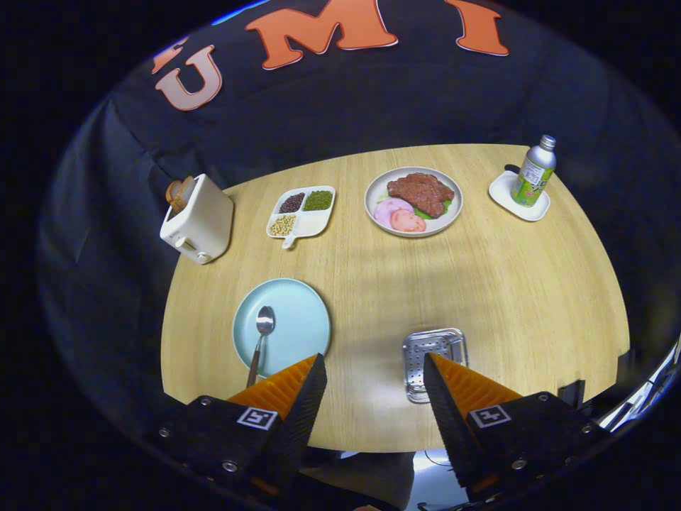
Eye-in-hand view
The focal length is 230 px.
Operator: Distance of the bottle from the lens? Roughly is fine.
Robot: 298 millimetres
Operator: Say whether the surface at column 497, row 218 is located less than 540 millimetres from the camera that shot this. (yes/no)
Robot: Yes
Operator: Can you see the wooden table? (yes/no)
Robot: Yes
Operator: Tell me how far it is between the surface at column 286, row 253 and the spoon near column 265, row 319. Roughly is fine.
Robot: 171 millimetres
